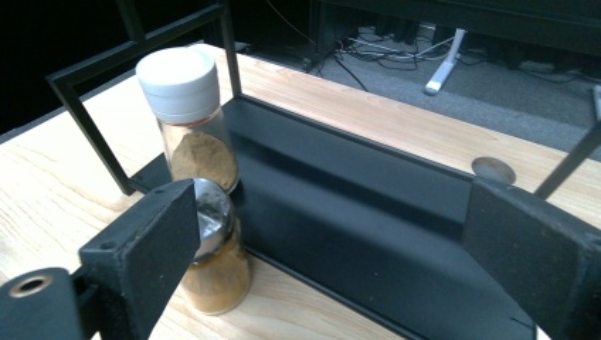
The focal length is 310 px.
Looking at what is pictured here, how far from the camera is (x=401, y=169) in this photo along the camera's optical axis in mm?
348

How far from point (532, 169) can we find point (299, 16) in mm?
1672

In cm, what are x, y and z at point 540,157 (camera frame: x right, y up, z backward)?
(30.4, 1.5, -38.6)

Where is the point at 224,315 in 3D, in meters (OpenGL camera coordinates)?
(-0.060, -0.115, -0.243)

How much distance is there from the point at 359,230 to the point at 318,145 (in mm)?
126

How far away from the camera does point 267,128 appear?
397 millimetres

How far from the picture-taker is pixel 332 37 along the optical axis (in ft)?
6.594

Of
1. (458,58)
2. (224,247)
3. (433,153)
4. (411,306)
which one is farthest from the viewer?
(458,58)

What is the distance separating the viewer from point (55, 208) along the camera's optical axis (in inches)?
12.19

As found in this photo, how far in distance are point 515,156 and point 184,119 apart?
39.1 cm

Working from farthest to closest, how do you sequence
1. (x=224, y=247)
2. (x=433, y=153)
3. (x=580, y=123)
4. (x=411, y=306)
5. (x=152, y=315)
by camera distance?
1. (x=580, y=123)
2. (x=433, y=153)
3. (x=411, y=306)
4. (x=224, y=247)
5. (x=152, y=315)

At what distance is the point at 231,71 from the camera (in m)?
0.416

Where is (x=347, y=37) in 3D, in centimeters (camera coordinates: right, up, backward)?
(34.7, 95.8, -222.1)

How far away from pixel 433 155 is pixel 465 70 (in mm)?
2032

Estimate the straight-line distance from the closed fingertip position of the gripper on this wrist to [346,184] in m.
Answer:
0.222

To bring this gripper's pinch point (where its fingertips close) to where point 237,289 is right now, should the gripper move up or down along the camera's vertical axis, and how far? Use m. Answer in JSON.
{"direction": "down", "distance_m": 0.083}

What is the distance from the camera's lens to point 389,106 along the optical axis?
1.502 ft

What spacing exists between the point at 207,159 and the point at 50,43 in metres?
0.846

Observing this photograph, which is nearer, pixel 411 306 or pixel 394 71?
pixel 411 306

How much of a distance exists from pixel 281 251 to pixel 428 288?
126mm

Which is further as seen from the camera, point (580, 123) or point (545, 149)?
point (580, 123)

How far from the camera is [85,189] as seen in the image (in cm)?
32.9

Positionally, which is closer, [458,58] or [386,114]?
[386,114]

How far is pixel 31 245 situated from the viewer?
0.921 ft

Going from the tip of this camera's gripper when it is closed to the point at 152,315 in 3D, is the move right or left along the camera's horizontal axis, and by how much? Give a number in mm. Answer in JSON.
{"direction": "left", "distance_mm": 41}

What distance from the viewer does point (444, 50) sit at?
223.1 cm

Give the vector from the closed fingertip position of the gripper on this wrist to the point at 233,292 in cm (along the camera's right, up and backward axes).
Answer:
(-5.8, -8.3, -11.3)
